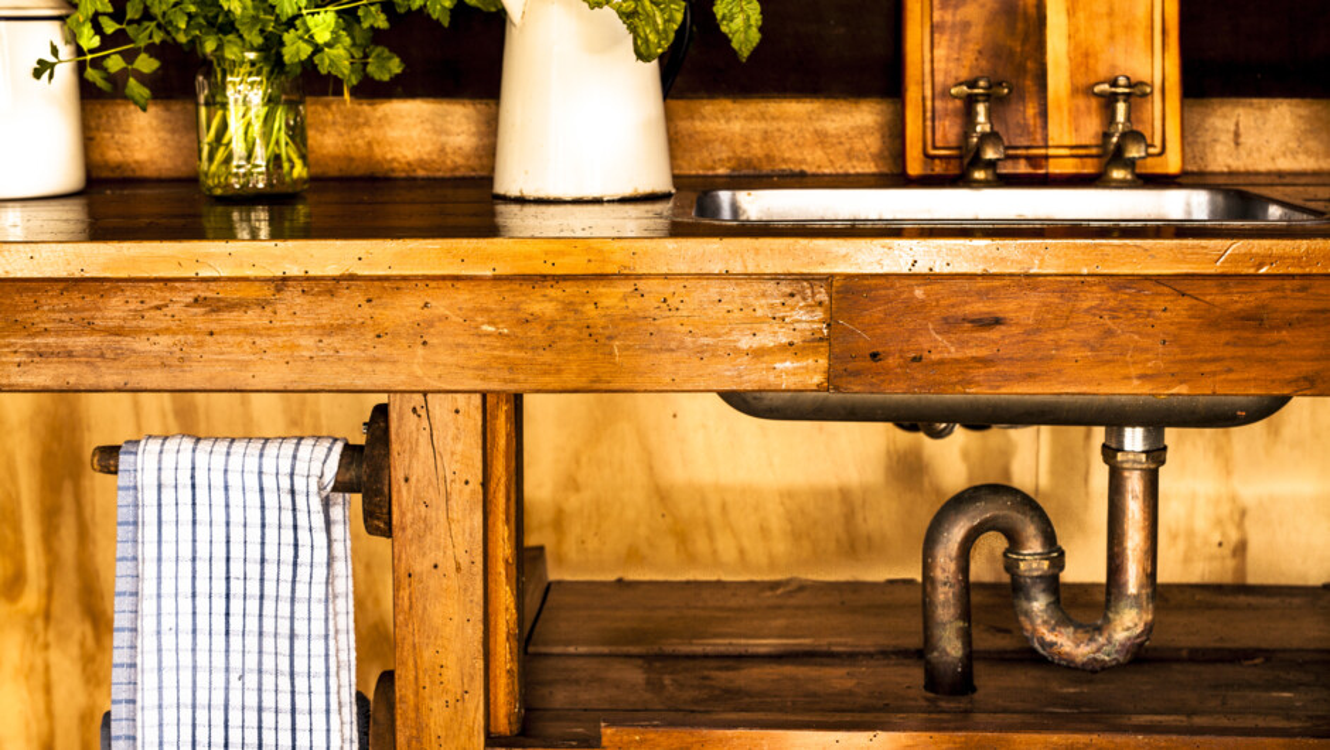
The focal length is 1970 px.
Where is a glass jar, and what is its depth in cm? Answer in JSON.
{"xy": [251, 129], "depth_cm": 192.6}
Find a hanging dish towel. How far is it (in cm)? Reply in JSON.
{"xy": [232, 595], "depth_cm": 169.4}
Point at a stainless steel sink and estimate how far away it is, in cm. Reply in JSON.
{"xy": [995, 204], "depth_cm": 205.2}
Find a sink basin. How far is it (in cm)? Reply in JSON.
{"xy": [1018, 409], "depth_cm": 171.1}
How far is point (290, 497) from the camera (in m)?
1.687
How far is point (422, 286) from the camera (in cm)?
160.6
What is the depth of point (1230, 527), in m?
2.246
